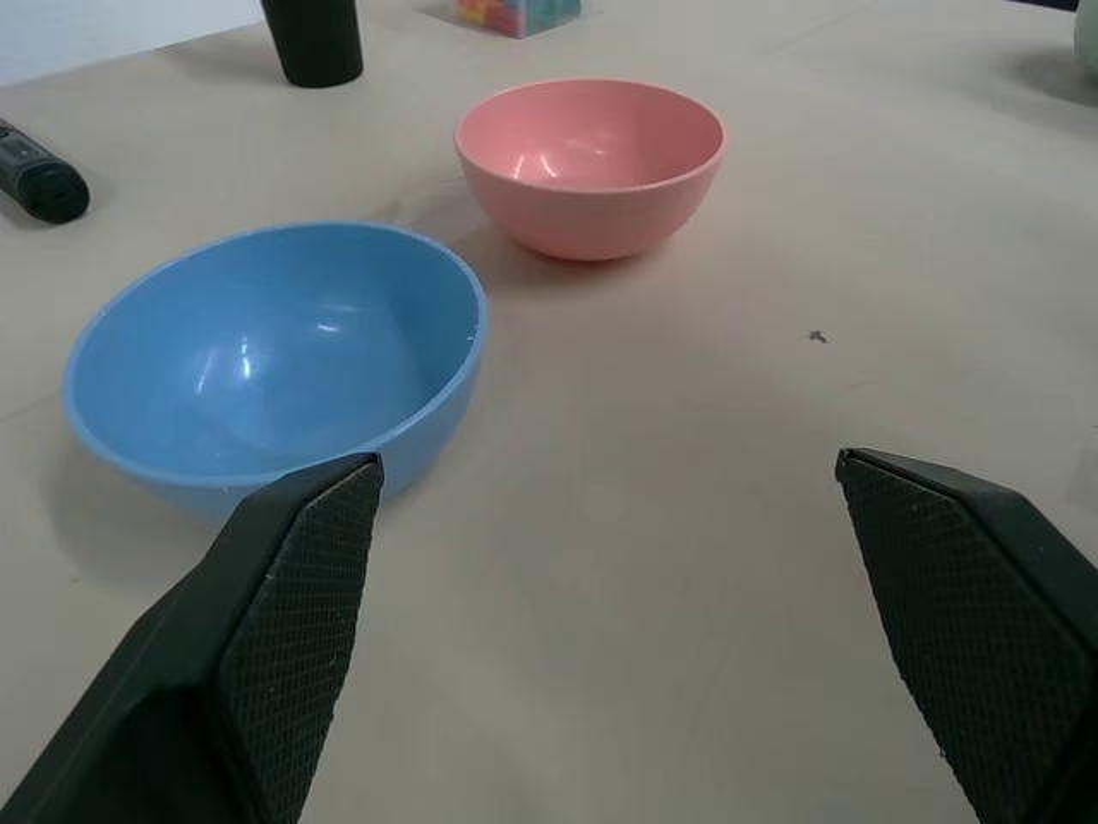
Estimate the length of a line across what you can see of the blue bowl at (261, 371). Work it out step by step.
Real size ≈ 13.0 cm
Edge pixels: (62, 396), (486, 343)
Size in the image = √((486 − 62)² + (396 − 343)²) = 427 px
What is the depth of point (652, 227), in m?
0.31
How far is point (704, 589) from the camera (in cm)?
21.3
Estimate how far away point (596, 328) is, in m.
0.31
